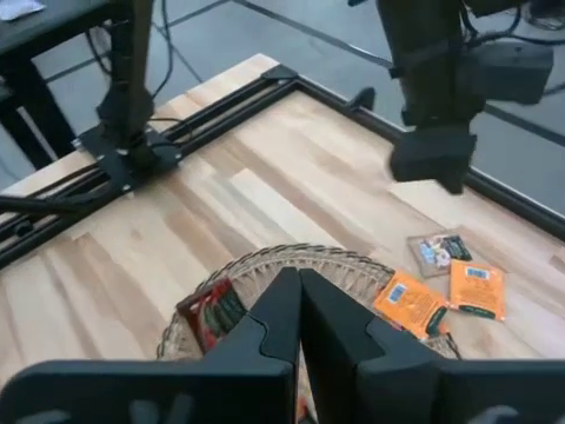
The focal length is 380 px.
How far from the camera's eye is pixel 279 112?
77.5cm

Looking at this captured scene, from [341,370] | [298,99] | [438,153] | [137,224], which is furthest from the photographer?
[298,99]

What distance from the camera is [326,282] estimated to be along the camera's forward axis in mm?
96

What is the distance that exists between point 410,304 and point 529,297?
158mm

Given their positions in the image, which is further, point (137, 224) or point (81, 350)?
point (137, 224)

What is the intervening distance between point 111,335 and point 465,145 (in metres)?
0.475

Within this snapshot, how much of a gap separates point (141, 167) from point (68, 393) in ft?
2.229

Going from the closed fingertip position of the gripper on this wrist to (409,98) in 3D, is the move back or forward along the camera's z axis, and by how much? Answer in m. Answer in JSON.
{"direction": "forward", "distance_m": 0.230}

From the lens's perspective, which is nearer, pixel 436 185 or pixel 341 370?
pixel 341 370

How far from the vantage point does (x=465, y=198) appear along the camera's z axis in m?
0.612

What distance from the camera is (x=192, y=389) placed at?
0.035 m

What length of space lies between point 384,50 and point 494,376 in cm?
269.3

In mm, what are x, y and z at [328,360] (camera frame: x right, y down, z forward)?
(9, 29, 75)

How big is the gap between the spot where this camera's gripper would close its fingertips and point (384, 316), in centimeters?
41.3

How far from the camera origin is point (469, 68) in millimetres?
312

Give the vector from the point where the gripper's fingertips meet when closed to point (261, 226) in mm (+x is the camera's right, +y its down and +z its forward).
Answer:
(-37, 4, 490)

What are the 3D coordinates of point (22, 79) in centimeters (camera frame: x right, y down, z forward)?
(-57.6, -29.4, 80.9)

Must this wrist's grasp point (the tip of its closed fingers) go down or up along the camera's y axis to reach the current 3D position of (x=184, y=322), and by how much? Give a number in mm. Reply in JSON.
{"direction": "down", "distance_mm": 111}

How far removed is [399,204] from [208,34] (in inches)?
101.11

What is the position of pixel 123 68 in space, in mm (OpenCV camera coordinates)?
(-217, -194, 505)

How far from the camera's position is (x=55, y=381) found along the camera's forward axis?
0.035m

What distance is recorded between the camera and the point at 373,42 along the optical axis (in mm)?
2504

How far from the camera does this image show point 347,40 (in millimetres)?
2551

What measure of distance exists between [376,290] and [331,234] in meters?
0.109

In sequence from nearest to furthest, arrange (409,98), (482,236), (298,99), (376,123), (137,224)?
1. (409,98)
2. (482,236)
3. (137,224)
4. (376,123)
5. (298,99)

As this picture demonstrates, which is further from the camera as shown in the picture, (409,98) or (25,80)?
(25,80)

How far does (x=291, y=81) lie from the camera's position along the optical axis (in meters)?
0.812
